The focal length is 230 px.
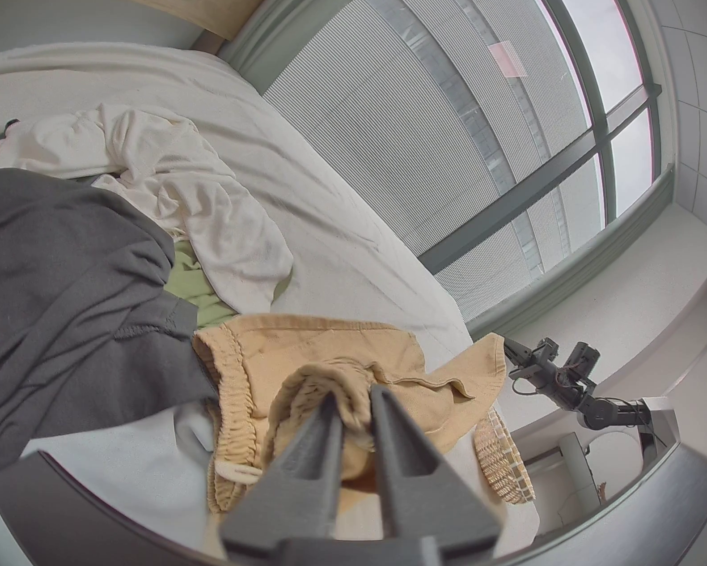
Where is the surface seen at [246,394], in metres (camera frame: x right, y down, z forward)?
(-0.079, 0.084, 0.154)

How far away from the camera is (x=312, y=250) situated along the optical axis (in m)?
0.414

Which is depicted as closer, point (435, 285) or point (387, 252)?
point (387, 252)

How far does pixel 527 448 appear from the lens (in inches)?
62.84

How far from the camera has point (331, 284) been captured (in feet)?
1.321

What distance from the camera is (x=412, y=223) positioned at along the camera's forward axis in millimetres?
1357

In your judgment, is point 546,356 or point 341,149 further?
point 341,149

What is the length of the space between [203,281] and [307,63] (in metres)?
1.126

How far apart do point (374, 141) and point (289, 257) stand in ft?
3.280

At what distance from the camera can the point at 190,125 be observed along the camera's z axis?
0.648 ft

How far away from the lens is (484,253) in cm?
141.7

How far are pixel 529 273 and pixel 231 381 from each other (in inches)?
81.19

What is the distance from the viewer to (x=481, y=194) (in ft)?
4.137

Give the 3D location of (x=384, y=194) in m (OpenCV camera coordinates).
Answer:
(0.174, -0.486, 1.221)

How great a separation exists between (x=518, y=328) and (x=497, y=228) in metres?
1.036

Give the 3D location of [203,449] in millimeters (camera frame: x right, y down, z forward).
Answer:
(-102, 116, 122)

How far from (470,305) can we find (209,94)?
6.364 feet

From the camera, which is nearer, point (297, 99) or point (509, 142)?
point (297, 99)

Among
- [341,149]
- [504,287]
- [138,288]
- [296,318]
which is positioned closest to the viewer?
[138,288]

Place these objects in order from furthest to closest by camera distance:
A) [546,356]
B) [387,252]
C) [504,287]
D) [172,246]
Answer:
[504,287] > [387,252] > [546,356] > [172,246]

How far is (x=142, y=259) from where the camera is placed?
0.130m

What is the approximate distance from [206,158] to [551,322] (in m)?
2.349

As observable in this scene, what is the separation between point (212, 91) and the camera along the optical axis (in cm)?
41.1
